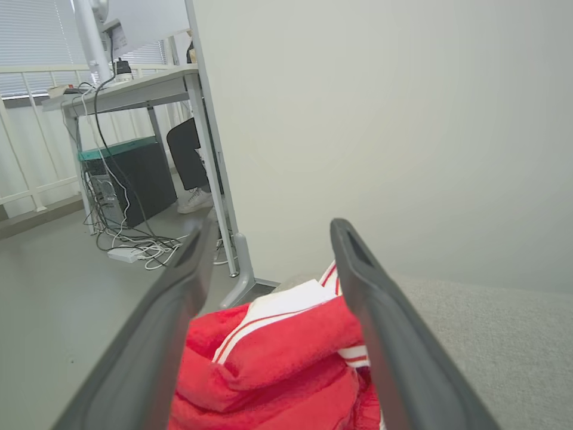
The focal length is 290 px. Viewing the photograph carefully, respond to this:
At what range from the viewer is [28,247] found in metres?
1.72

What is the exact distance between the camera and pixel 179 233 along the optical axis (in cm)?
156.1

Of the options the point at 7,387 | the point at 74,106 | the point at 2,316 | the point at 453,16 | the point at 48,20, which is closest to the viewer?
the point at 453,16

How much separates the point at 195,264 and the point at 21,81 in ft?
8.75

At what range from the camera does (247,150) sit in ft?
2.58

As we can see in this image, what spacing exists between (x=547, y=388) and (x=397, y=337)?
0.28m

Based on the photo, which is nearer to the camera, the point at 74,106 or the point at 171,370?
the point at 171,370

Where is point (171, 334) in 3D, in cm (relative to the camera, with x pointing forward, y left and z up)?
(6.7, 2.6, -2.7)

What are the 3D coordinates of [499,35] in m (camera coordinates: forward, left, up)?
(0.464, -0.353, 0.298)

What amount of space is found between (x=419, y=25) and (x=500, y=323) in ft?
1.64

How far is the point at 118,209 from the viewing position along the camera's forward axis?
5.298 ft

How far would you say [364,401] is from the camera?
216 mm

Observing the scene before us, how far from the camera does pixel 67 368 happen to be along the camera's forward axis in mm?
822

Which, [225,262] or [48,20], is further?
[48,20]

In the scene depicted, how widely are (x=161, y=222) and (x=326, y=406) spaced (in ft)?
5.74

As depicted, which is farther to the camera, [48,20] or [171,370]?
[48,20]

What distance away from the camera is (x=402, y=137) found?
1.956 ft

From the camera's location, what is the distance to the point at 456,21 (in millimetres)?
483

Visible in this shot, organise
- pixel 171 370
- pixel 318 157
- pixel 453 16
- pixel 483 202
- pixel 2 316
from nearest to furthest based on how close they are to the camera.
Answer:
pixel 171 370, pixel 453 16, pixel 483 202, pixel 318 157, pixel 2 316

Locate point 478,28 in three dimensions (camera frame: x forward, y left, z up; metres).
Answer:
(0.473, -0.324, 0.315)

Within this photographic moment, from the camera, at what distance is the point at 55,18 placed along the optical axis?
192.2 centimetres

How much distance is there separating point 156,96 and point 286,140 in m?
0.63

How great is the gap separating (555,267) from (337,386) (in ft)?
2.00
